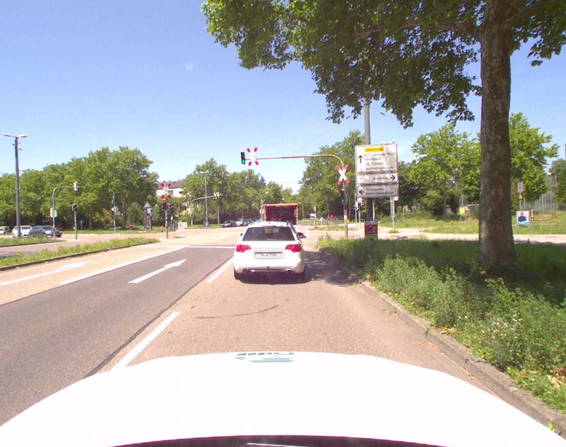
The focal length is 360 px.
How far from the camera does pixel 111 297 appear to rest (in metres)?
6.97

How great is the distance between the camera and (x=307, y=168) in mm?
68822

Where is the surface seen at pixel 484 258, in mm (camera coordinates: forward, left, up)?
(7758, -4080, -697)

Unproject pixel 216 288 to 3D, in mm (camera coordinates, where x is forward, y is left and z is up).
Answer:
(7787, 1471, -1375)

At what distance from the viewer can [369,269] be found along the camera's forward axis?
839cm

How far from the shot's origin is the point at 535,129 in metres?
48.7

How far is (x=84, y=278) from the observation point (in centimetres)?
923

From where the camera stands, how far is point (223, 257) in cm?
1382

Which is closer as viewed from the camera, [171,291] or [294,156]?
[171,291]

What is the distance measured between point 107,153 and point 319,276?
219 ft

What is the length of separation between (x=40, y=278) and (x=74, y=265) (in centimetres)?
262

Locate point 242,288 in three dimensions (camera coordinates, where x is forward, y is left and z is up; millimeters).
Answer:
(7976, 918, -1409)

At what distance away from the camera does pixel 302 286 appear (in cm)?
797

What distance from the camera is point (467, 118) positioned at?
9.95m

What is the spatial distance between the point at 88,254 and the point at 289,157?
45.0 ft

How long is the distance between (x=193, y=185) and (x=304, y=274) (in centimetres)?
6615

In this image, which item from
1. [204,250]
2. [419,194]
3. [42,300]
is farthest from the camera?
[419,194]

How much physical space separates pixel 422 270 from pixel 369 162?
1240 centimetres

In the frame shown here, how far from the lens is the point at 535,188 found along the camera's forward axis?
132 feet

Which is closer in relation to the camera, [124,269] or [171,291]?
[171,291]

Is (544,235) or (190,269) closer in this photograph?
(190,269)

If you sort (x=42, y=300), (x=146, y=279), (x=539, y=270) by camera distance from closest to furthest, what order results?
(x=42, y=300), (x=539, y=270), (x=146, y=279)

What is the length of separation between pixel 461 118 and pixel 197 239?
66.3 ft
